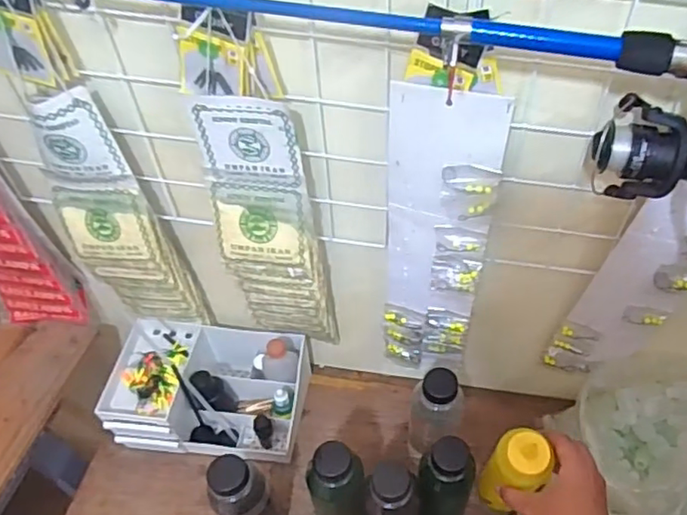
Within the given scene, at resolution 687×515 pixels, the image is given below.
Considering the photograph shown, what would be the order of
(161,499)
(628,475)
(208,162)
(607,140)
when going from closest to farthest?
(607,140)
(208,162)
(628,475)
(161,499)

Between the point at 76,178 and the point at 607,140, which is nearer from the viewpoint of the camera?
the point at 607,140

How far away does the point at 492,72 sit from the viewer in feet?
1.505

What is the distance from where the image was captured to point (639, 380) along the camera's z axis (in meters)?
0.707

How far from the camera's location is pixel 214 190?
23.73 inches

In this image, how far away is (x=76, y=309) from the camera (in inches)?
33.25

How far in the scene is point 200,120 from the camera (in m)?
0.550

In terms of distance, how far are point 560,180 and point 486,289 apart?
0.212m

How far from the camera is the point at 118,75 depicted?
0.577m

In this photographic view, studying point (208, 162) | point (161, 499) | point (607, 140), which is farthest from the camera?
point (161, 499)

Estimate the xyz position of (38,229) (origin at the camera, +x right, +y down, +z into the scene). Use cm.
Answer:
(-34.0, -2.7, 73.4)

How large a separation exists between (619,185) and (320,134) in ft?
0.882

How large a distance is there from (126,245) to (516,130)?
0.421 meters

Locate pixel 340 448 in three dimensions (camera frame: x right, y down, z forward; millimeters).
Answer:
(-2, 198, 606)

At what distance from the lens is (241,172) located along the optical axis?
589 millimetres

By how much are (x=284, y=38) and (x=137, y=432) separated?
1.709 ft

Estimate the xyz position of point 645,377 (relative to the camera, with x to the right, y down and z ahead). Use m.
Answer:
(0.382, 0.151, 0.705)

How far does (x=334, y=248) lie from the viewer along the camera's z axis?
0.692m

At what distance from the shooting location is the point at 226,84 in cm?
52.3

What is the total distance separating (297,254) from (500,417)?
40.5cm

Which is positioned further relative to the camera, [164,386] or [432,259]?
[164,386]

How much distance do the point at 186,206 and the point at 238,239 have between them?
105mm

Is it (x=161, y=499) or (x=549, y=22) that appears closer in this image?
(x=549, y=22)
